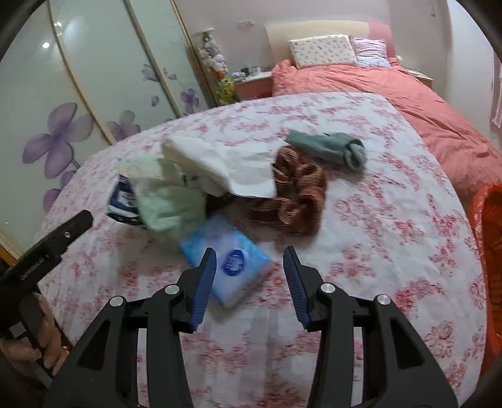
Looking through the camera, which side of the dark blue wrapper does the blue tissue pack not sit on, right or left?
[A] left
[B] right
[A] left
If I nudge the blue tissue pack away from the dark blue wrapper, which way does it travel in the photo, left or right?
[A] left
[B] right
[B] right
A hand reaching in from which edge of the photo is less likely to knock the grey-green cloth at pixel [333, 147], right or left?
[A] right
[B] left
[B] left
